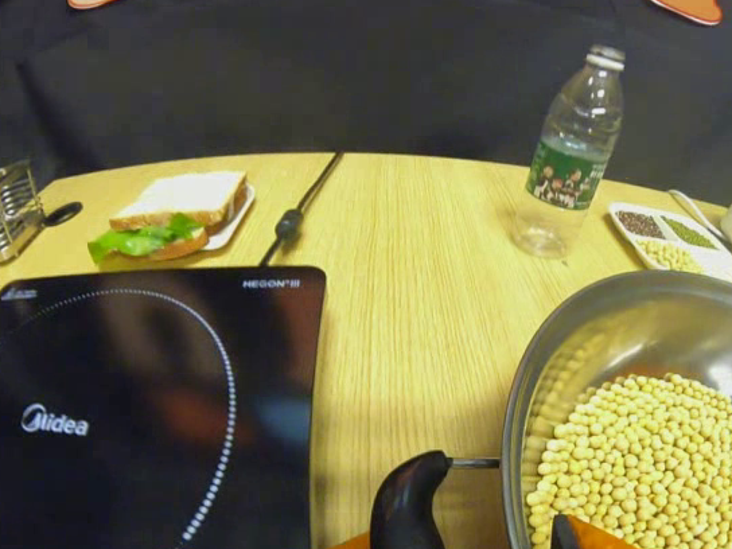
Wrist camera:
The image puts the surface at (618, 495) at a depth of 14.1 cm.
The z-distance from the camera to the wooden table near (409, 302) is 31.0 cm.
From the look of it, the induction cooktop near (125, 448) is 15.3 cm from the camera.
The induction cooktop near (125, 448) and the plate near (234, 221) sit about 27.2 cm from each other.
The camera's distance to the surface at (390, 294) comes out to 31.7 cm.
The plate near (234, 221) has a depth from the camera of 38.9 cm.
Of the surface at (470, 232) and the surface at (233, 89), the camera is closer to the surface at (470, 232).
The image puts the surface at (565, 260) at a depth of 36.5 cm.
